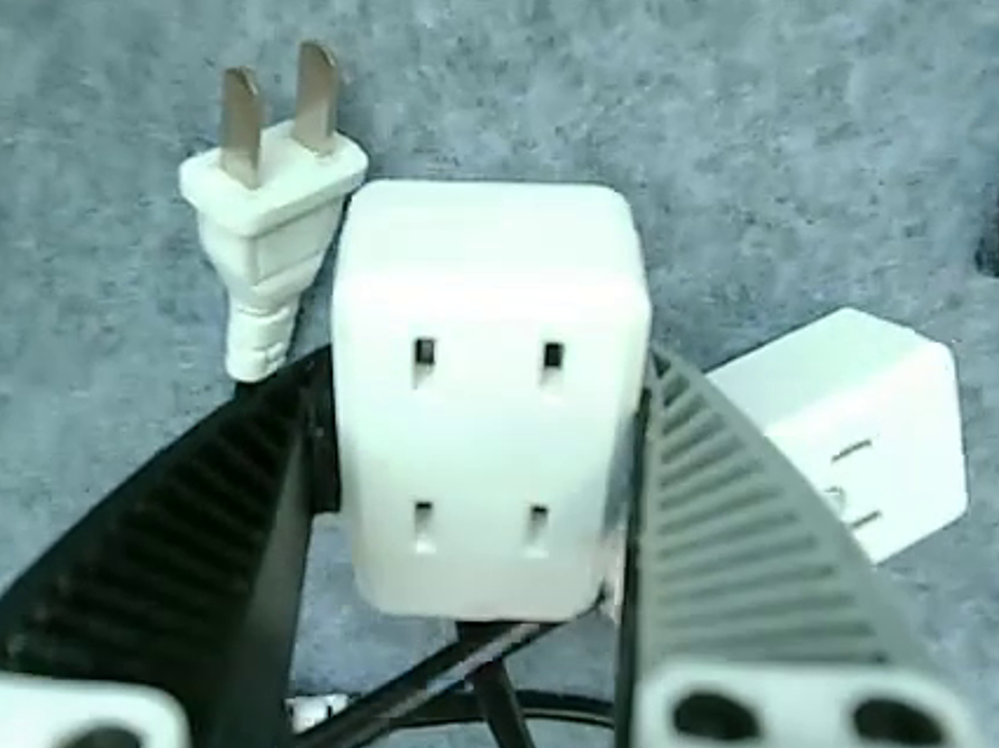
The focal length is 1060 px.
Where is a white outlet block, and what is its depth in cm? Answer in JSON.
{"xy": [491, 301], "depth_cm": 10.8}
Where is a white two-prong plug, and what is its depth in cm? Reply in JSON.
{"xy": [268, 193], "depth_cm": 13.5}
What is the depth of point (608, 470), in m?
0.116
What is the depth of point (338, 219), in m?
0.149
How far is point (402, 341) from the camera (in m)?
0.110
